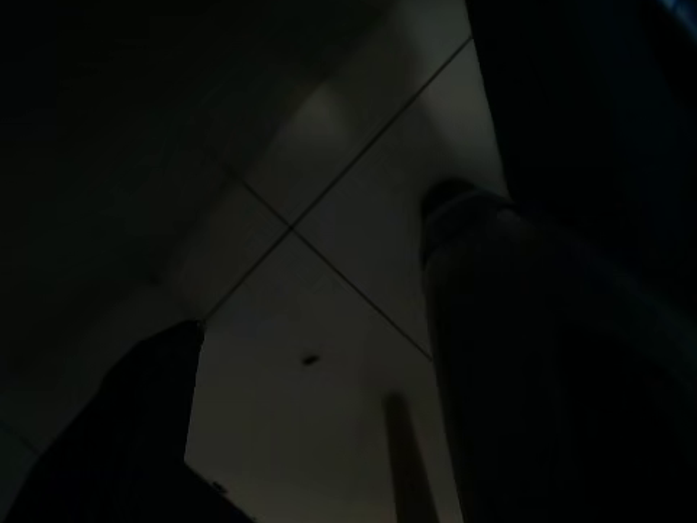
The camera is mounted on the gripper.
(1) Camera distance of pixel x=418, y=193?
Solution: That's 0.587 m.
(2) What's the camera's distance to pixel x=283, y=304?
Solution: Pixel x=283, y=304 sits about 0.628 m away.
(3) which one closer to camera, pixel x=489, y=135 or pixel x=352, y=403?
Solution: Going with pixel x=489, y=135.
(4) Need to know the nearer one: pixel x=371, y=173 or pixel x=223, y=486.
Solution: Closer: pixel x=371, y=173
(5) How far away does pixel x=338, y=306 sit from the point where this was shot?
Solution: Pixel x=338, y=306 sits about 0.626 m away.
